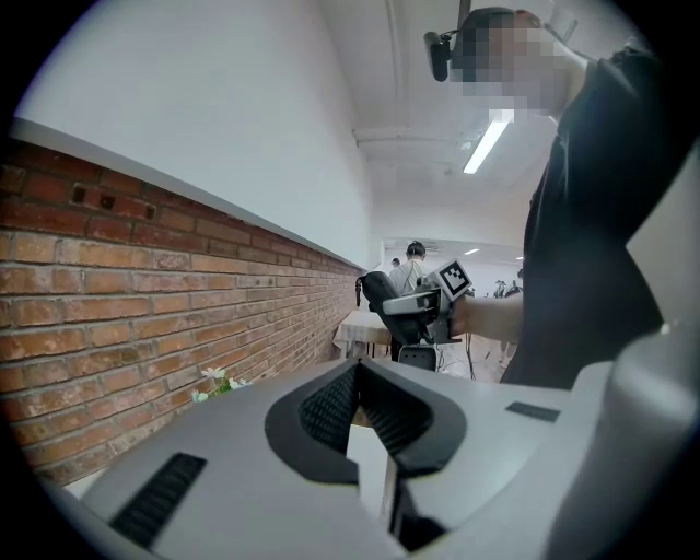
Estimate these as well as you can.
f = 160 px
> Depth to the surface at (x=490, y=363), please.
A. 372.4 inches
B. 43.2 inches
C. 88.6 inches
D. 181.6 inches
C
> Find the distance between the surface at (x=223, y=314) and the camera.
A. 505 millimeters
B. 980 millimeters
A
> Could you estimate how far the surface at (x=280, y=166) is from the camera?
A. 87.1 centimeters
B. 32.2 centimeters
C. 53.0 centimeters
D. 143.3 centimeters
C
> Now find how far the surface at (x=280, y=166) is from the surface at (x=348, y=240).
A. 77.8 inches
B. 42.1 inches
B
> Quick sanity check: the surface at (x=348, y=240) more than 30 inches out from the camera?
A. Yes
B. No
A
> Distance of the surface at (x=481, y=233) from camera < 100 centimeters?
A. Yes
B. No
B
